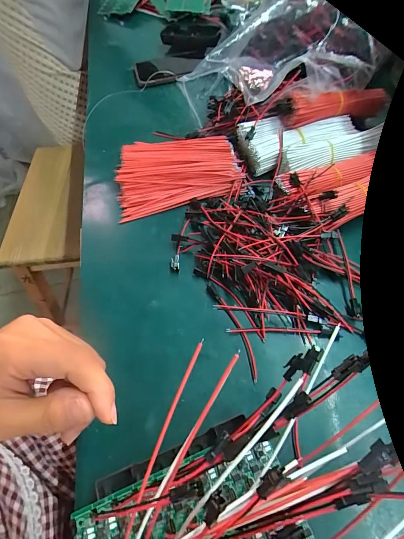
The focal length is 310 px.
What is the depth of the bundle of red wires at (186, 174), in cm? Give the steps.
Edge pixels: (118, 199), (239, 166)
Real size ≈ 16.1 cm
Size in pixels = √((239 - 118)² + (199 - 166)²) = 125 px
Distance from the camera = focal length × real size / size in pixels = 310 × 16.1 / 125 = 39.9 cm
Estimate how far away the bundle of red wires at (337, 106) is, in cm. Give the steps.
Edge pixels: (277, 111), (387, 96)
Real size ≈ 13.7 cm
Size in pixels = √((387 - 277)² + (111 - 96)²) = 111 px
Distance from the camera = focal length × real size / size in pixels = 310 × 13.7 / 111 = 38.3 cm
